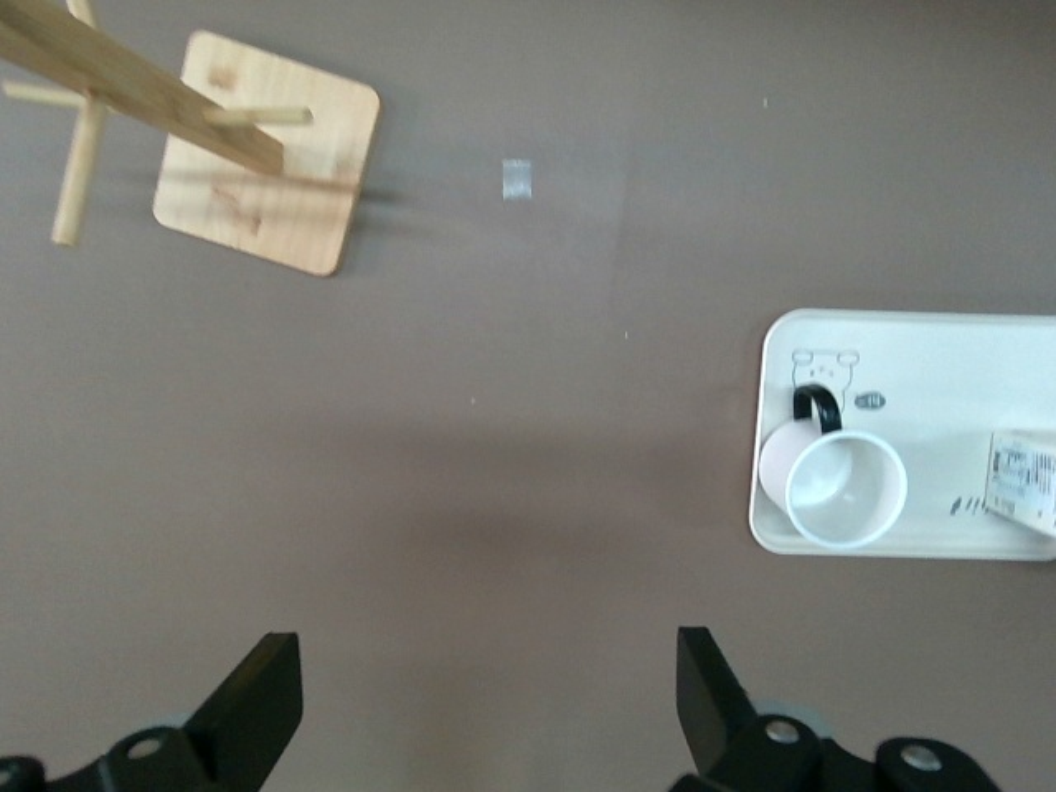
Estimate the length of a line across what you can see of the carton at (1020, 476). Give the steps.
Actual size ≈ 7.9 cm
Endpoints: (1020, 431), (1020, 523)
Size in the image = 523 - 431 = 92 px
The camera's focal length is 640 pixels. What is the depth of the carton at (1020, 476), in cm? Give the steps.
Distance = focal length × actual size / size in the image = 640 × 7.9 / 92 = 55.0 cm
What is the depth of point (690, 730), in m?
0.138
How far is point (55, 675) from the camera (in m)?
0.609
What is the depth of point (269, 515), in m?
0.584
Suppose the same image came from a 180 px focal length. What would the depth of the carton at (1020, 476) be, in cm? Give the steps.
Distance = focal length × actual size / size in the image = 180 × 7.9 / 92 = 15.5 cm
